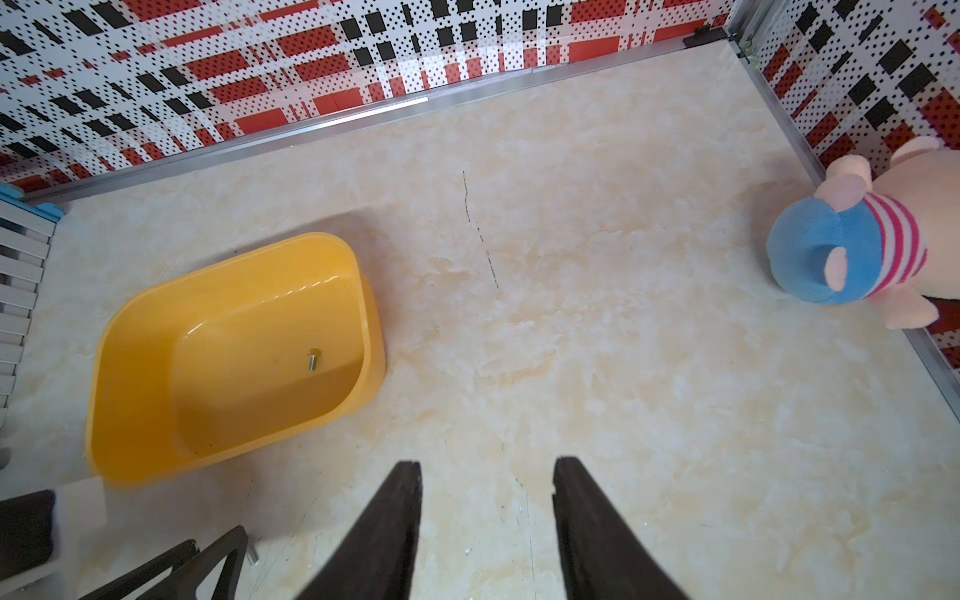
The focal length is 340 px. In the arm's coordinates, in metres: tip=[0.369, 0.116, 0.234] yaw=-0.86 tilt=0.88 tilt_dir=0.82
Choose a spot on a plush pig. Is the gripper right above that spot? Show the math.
Plush pig: pixel (856, 243)
Going straight down, the gripper lands at: (513, 465)
Offset right in the picture ≈ 0.263 m
Offset up in the picture ≈ 0.147 m
Picture right, in the arm's axes = (cos(yaw), sin(yaw)) = (cos(-0.86), sin(-0.86)) = (0.652, -0.758)
Picture up, in the arm's axes = (-sin(yaw), cos(yaw)) = (0.758, 0.652)
Move = offset right × picture right + offset up × picture up = 0.263 × (0.652, -0.758) + 0.147 × (0.758, 0.652) = (0.283, -0.104) m
Target = tip + move = (0.369, 0.116) + (0.283, -0.104) = (0.652, 0.012) m
Length of the move = √(0.283² + (-0.104)²) = 0.302 m
Lined up (within 0.02 m)? 0.302 ≥ 0.02, so no
